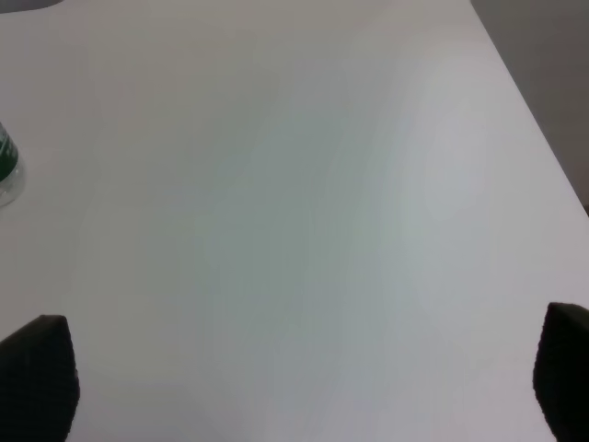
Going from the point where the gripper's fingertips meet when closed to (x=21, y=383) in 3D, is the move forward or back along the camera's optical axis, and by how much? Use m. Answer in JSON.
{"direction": "back", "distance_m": 0.026}

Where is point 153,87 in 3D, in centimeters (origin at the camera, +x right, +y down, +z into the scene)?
(-12.2, -12.1, 49.0)

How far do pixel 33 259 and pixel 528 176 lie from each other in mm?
363

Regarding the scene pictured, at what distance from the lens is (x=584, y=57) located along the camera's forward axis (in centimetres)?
83.0

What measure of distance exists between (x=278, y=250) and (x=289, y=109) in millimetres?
148

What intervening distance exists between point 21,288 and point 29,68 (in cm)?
23.9

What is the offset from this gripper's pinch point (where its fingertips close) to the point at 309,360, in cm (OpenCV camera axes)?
(0.6, 5.1, 21.4)

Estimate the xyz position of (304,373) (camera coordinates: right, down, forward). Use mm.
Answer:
(7, 88, 328)

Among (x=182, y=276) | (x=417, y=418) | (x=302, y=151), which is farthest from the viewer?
(x=302, y=151)

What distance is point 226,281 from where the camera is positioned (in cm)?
36.7

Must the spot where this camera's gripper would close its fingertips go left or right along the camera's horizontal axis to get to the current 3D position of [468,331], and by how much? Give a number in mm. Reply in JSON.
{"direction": "right", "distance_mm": 105}

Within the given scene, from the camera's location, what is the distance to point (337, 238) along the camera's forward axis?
0.389 meters

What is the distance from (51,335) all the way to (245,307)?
25.3cm

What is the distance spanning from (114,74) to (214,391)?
315mm

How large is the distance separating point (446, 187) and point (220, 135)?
18.4 cm

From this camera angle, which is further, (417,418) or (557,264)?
(557,264)

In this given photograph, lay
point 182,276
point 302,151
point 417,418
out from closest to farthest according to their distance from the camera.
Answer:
point 417,418 < point 182,276 < point 302,151

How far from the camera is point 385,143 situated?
447 millimetres

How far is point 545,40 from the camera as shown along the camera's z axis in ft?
2.596

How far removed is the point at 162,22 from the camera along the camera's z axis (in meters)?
0.552

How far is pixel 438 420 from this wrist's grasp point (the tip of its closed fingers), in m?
0.222

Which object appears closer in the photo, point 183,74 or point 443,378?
point 443,378

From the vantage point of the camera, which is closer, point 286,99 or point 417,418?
point 417,418

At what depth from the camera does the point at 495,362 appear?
0.333 meters

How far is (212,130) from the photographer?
17.96 inches

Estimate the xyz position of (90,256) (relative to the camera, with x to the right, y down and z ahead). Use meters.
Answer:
(-0.137, 0.022, 0.379)

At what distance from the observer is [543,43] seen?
794mm
